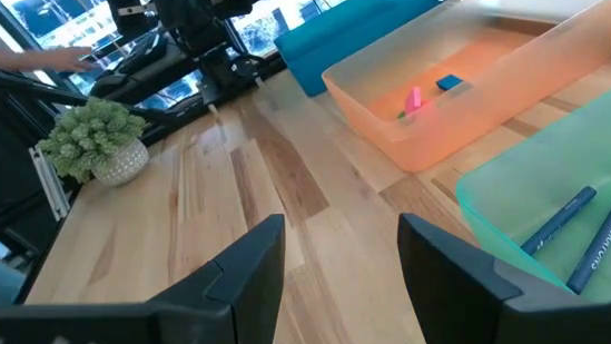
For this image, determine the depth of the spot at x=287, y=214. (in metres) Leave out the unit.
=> 0.376
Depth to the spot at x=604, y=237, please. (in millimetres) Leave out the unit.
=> 215
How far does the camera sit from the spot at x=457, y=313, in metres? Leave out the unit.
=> 0.072
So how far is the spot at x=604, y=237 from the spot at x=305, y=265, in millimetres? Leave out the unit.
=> 212
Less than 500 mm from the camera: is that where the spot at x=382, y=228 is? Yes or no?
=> Yes
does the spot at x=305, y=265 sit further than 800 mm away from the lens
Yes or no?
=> No
